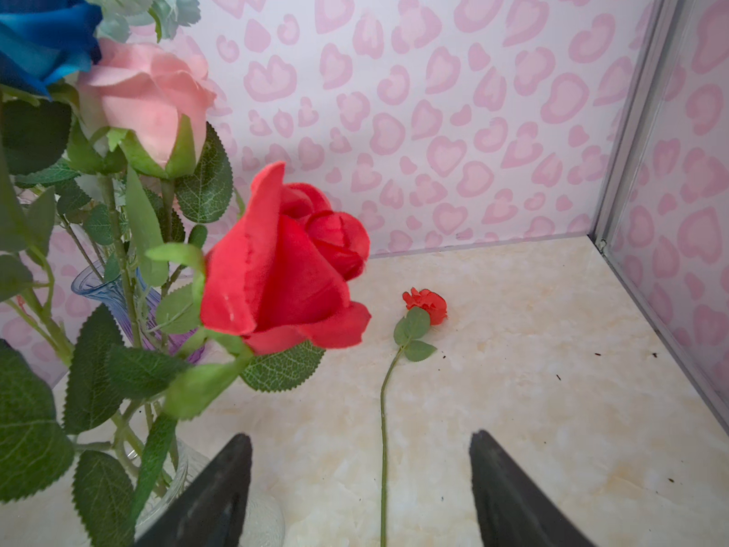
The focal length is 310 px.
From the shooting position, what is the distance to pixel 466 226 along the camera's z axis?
2.239 ft

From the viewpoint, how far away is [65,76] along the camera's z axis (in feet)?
0.42

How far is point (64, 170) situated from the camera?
0.21m

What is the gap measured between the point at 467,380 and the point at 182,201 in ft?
1.39

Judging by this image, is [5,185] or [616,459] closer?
[5,185]

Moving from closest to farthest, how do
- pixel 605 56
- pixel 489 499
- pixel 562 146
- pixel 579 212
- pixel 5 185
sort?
1. pixel 489 499
2. pixel 5 185
3. pixel 605 56
4. pixel 562 146
5. pixel 579 212

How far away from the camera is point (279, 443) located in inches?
17.56

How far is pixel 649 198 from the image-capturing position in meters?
0.53

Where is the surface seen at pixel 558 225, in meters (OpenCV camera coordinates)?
(0.408, -0.094, 0.656)

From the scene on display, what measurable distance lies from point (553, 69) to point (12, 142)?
63.7 cm

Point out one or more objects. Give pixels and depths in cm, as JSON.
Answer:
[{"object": "red rose", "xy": [424, 305], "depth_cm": 50.8}]

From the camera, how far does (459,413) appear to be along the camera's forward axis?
1.395 ft

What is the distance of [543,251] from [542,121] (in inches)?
8.86

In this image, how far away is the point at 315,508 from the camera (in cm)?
37.8

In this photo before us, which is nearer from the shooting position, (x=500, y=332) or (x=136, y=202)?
(x=136, y=202)

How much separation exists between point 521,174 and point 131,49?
2.056ft

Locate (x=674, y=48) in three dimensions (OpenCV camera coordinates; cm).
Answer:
(43.5, -29.6, 44.1)

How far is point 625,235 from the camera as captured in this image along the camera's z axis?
0.59 metres
